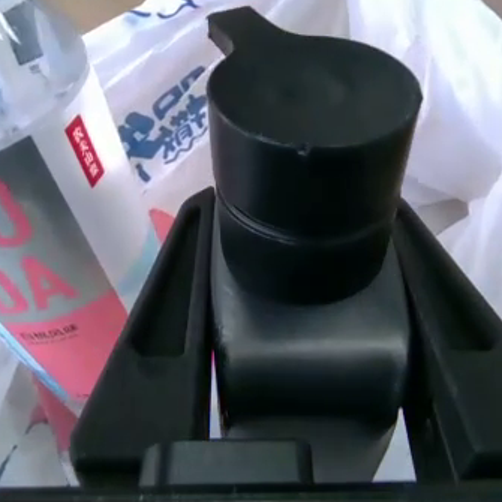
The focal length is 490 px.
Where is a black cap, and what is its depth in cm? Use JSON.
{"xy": [315, 96], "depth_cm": 7.2}
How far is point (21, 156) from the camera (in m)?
0.092
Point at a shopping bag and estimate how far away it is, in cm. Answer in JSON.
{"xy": [402, 6], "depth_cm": 21.6}
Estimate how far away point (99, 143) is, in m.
0.109
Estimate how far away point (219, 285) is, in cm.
8.9
